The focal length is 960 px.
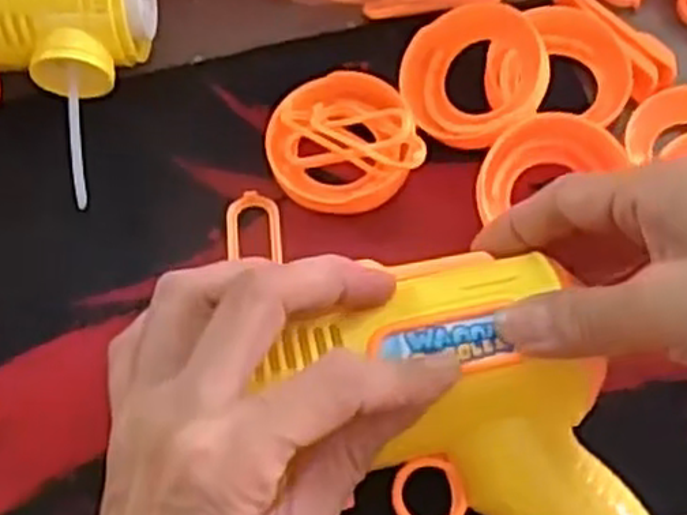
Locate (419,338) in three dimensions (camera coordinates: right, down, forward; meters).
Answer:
(0.023, 0.025, 0.292)

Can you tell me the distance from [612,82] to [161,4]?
0.19 m

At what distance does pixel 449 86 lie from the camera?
0.39 metres

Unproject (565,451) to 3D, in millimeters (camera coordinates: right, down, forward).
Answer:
(69, 61, 301)

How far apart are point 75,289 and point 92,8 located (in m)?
0.11

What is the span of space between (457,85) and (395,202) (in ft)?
0.20

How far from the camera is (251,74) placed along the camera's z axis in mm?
409

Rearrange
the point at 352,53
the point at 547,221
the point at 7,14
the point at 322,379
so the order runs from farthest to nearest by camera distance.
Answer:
the point at 352,53 → the point at 7,14 → the point at 547,221 → the point at 322,379

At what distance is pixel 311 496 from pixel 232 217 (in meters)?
0.14

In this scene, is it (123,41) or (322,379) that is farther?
(123,41)

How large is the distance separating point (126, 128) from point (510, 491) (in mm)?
208

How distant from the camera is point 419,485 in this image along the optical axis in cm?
30.7

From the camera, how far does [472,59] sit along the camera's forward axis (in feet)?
1.28

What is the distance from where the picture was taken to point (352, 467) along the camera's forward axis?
27.1 cm

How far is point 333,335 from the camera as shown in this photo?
0.29m

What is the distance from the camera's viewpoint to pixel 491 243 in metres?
0.32

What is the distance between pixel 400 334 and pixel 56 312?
5.70 inches

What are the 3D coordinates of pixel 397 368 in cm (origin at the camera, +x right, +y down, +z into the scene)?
(1.5, 3.1, 26.5)

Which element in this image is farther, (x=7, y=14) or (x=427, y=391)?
(x=7, y=14)

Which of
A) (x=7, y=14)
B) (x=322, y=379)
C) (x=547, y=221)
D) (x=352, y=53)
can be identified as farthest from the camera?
(x=352, y=53)

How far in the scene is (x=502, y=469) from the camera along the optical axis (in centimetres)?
30.3

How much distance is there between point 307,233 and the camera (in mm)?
367

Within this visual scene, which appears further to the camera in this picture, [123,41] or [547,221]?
[123,41]
